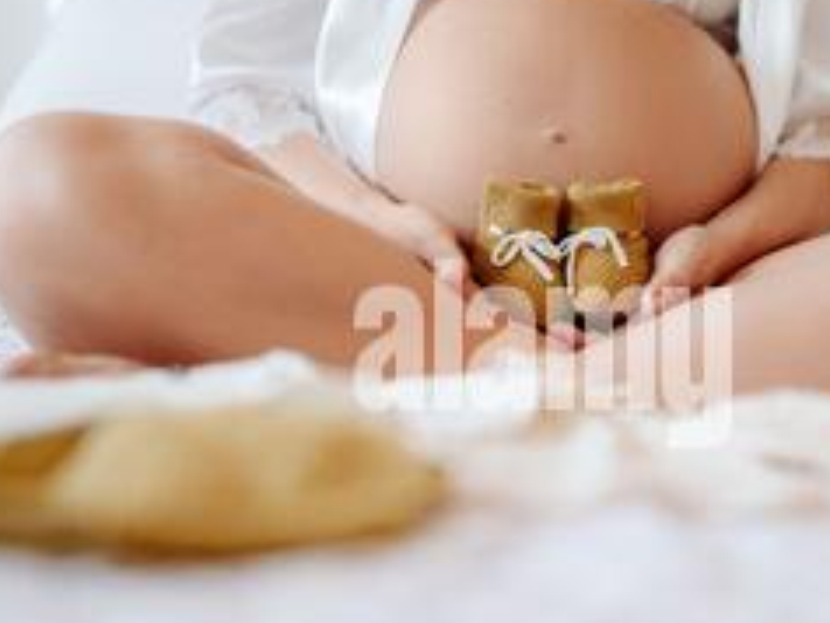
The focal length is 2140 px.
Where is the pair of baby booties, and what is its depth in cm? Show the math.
Pixel: (565, 250)
Opposite edges: (478, 243), (649, 253)
Apparent size = √((649 - 478)² + (253 - 243)²) = 171 px
Actual size ≈ 10.8 cm
Depth = focal length × actual size / apparent size = 2140 × 10.8 / 171 = 135.2 cm
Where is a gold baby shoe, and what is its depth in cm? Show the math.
Pixel: (607, 250)
Opposite edges: (600, 327), (611, 183)
Apparent size = √((611 - 600)² + (327 - 183)²) = 144 px
Actual size ≈ 9.0 cm
Depth = focal length × actual size / apparent size = 2140 × 9.0 / 144 = 133.8 cm
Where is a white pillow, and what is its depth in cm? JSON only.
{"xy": [89, 71], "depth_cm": 190.6}
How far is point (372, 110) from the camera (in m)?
1.487
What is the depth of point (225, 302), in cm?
119.6
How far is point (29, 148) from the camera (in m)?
1.195
